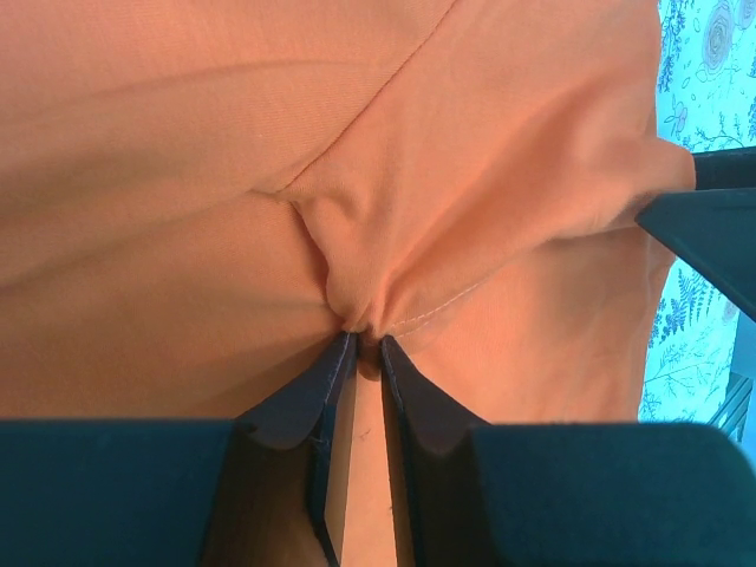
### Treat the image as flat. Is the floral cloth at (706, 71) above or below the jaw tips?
above

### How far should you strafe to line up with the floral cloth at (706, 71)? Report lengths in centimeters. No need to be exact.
19 right

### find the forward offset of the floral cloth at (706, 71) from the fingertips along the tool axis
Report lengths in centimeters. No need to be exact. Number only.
18

